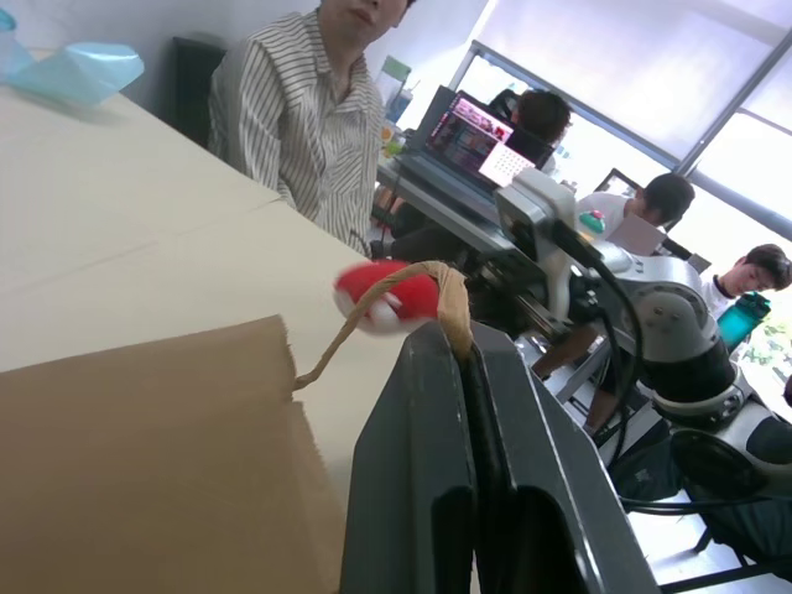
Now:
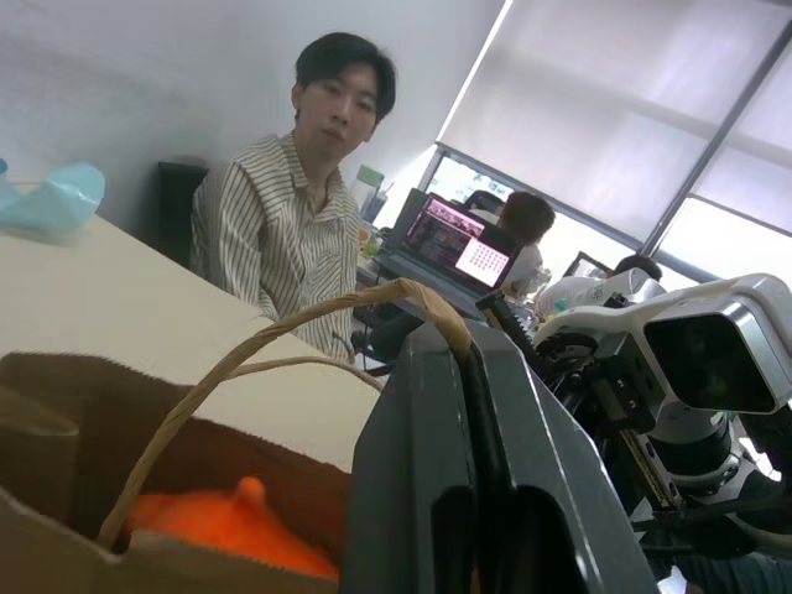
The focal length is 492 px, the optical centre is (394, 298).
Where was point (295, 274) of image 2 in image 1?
[315, 166]
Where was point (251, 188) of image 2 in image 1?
[272, 70]
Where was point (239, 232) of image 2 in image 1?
[259, 117]
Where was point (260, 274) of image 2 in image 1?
[280, 163]
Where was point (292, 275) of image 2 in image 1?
[312, 167]
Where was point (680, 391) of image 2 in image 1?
moved
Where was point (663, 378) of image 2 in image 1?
moved
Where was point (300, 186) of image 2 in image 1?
[322, 71]
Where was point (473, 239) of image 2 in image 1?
[499, 143]
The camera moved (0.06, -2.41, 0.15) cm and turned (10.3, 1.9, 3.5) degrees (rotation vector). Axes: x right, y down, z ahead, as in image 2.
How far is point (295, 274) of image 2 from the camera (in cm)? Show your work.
Match in image 1: (315, 166)
Lens distortion: small
Corrected for the turn = (315, 166) rotated by (-10.3, -1.9, -3.5) degrees = (296, 262)
Shift in y = 262 − 274 = -12 px
Pixels from centre = 262 − 298 = -36 px
Depth = (focal length × move down − pixels from centre × move ahead) ÷ shift = (492 × (-2.41) − (-36) × 0.15) ÷ (-12) = (-1185.72 − (-5.4)) ÷ (-12) = -1180.32 ÷ (-12) = 98.4 cm
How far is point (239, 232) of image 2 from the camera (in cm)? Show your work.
Match in image 1: (259, 117)
Lens distortion: small
Corrected for the turn = (259, 117) rotated by (-10.3, -1.9, -3.5) degrees = (240, 219)
Shift in y = 219 − 232 = -13 px
Pixels from centre = 219 − 298 = -79 px
Depth = (focal length × move down − pixels from centre × move ahead) ÷ shift = (492 × (-2.41) − (-79) × 0.15) ÷ (-13) = (-1185.72 − (-11.85)) ÷ (-13) = -1173.87 ÷ (-13) = 90.3 cm
